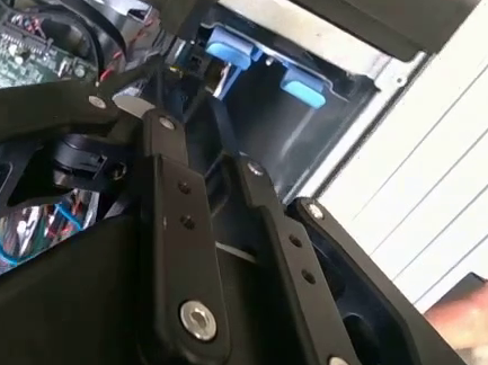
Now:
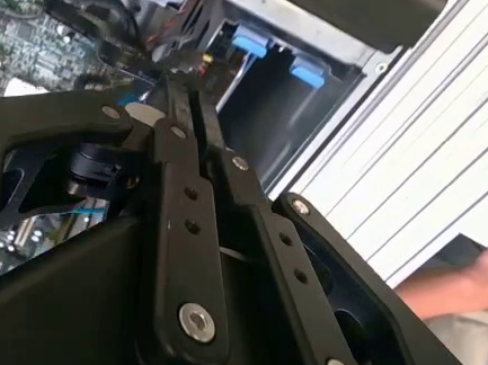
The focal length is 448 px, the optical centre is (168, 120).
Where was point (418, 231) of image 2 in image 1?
[424, 268]
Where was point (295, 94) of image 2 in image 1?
[288, 116]
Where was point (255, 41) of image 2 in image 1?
[236, 48]
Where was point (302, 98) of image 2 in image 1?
[297, 122]
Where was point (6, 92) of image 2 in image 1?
out of view
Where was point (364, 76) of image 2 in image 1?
[378, 90]
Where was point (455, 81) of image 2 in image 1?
[460, 101]
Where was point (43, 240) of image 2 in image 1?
out of view
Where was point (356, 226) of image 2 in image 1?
hidden
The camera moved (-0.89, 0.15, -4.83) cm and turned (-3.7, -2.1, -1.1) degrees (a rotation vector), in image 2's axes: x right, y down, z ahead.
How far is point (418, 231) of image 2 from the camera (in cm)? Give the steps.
In image 1: (424, 268)
Lens distortion: small
With the camera's turn undone = (424, 268) rotated by (3.7, 2.1, 1.1) degrees = (438, 244)
Shift in x = 438 - 418 = 20 px
Pixels from centre = 438 - 168 = 270 px
Depth = (focal length · move right - pixels from centre · move ahead) / shift = (448 · (-0.89) - 270 · (-4.83)) / 20 = (-398.72 - (-1304.1)) / 20 = 905.38 / 20 = 45.3 cm
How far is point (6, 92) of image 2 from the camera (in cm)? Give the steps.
In image 1: out of view, so can't triangulate
Estimated depth ≈ 37.6 cm
